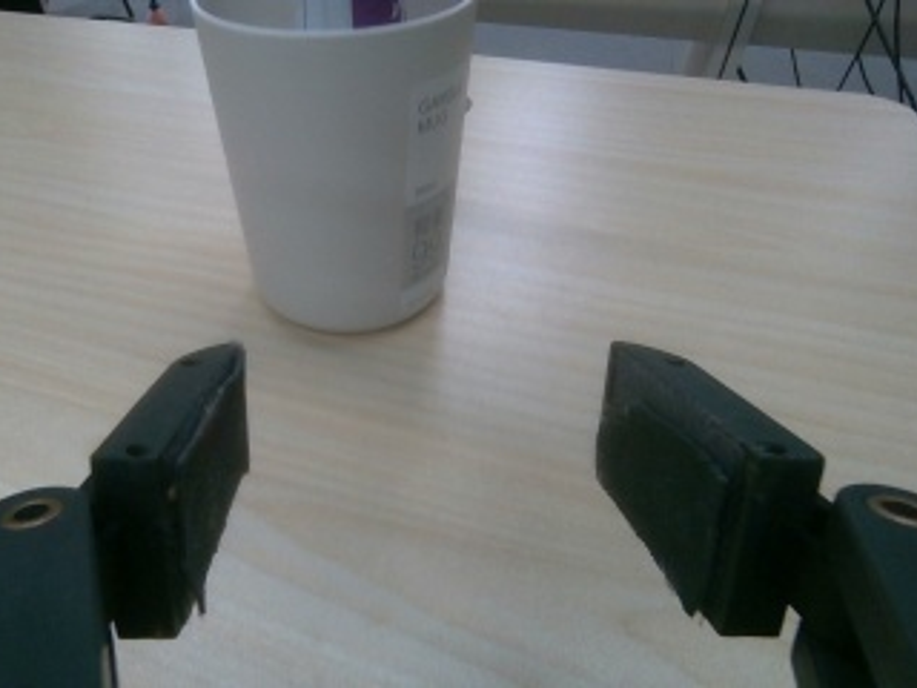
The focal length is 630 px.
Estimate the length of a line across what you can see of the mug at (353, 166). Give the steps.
True size ≈ 6.7 cm
Edges: (227, 166), (457, 166)
Apparent size = 457 - 227 = 230 px
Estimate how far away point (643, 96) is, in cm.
35.0
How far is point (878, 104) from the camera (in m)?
0.334
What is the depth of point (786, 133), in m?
0.312
